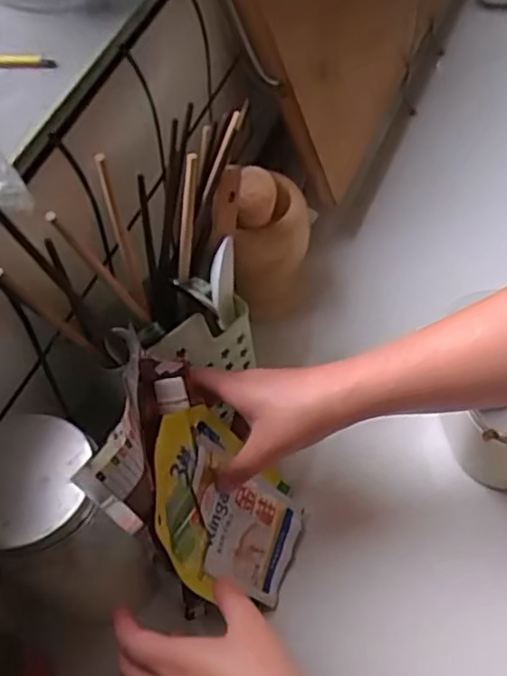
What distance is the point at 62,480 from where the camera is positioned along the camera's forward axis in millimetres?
376

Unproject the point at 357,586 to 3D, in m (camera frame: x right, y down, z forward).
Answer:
(0.084, 0.205, 0.472)

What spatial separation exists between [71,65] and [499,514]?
17.51 inches

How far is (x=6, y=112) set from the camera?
42.5 centimetres

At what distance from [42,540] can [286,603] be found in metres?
0.21

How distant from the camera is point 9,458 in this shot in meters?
0.39

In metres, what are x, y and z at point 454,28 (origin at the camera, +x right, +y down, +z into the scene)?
(0.272, -0.383, 0.917)

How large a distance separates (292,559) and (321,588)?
3.4 centimetres

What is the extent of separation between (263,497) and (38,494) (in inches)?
7.03

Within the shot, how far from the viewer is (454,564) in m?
0.47

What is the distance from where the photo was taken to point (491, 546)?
47.7 centimetres

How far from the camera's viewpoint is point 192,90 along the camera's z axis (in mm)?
597

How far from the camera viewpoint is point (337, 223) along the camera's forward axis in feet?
2.25

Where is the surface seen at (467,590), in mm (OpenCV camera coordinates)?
(173, 206, 461)

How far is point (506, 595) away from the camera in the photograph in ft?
1.49

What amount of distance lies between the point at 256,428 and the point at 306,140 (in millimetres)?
327

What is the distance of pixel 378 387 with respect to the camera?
1.321ft
